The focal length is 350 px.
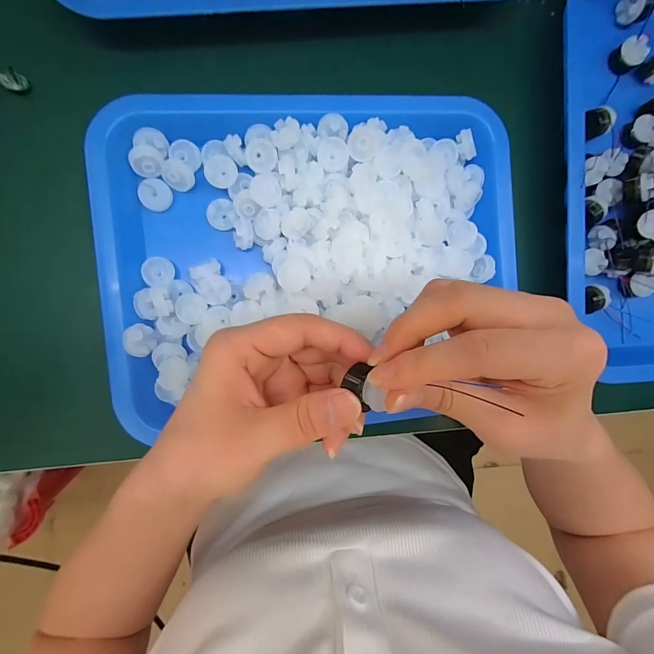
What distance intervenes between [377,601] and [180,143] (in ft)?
0.990

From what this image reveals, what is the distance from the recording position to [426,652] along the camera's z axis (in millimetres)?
163

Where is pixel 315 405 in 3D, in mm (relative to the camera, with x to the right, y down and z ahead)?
(-5, 34, 152)

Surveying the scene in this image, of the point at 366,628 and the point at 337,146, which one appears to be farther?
the point at 337,146

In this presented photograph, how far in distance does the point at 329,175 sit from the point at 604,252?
22.8 cm

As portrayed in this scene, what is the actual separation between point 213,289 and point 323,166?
11.1 centimetres

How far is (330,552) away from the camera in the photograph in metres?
0.209

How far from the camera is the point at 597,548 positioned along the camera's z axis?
9.90 inches

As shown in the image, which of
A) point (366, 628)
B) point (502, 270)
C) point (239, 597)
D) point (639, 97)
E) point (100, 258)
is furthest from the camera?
point (639, 97)

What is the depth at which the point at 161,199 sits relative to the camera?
23.8 cm

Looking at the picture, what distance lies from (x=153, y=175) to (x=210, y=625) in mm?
272

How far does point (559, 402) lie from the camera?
0.449 ft

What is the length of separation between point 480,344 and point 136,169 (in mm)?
237

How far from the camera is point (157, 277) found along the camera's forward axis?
0.770 ft

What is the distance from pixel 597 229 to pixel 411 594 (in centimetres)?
29.7

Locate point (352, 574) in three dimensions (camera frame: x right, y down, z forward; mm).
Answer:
(14, 142, 198)

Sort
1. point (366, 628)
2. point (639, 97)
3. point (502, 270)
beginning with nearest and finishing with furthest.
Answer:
point (366, 628)
point (502, 270)
point (639, 97)

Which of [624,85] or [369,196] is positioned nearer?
[369,196]

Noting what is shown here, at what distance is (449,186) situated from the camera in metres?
0.252

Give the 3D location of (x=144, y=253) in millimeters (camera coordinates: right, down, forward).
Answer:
(-127, -51, 240)

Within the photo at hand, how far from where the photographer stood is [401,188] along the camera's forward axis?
0.238 m

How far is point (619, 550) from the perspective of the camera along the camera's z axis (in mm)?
241

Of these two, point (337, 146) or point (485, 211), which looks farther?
point (485, 211)
